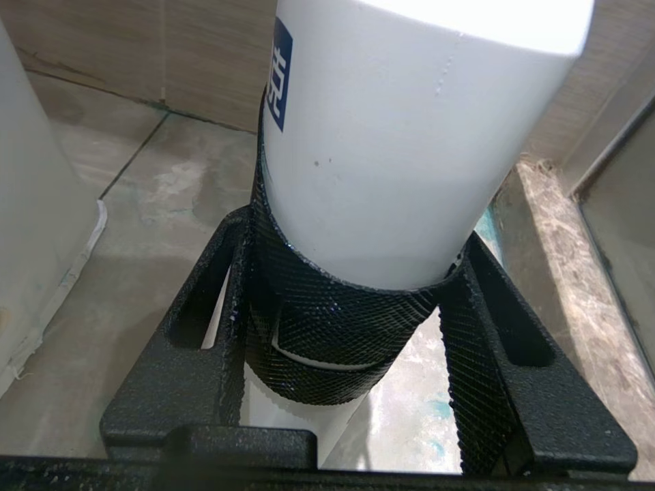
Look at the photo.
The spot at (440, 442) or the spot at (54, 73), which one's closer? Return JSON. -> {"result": "spot at (440, 442)"}
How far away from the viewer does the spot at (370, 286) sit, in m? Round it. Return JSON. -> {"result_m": 0.09}
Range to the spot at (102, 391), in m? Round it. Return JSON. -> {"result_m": 0.24}
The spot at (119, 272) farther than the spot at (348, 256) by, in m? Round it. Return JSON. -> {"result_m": 0.22}
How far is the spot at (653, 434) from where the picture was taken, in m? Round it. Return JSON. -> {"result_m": 0.26}
